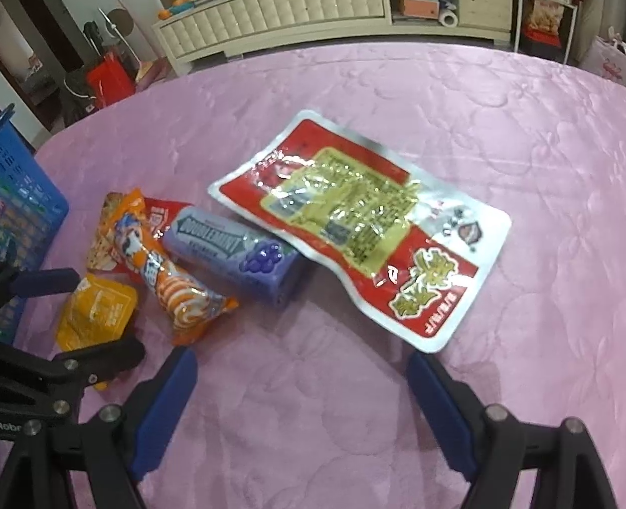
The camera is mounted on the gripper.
- Of pixel [428, 502] and pixel [274, 129], which is a longer way from the camera?
- Pixel [274, 129], it's more distant.
- Between pixel [268, 328] and pixel [119, 496], which is at greater depth?
- Pixel [268, 328], I'd say.
- How far from the camera would you say pixel [294, 63] is?
- I'd say 23.5 centimetres.
- Estimate the distance that separates pixel [230, 401] and pixel [428, 502].
- Just about 9.2 centimetres.
- Determine the distance from pixel [119, 496] to pixel [274, 129].
- 20.4 centimetres or so.
- i need the depth for pixel [177, 379]
- I'd estimate 8.9 centimetres.
- depth from camera for pixel [230, 401]
- Around 11.6 centimetres.
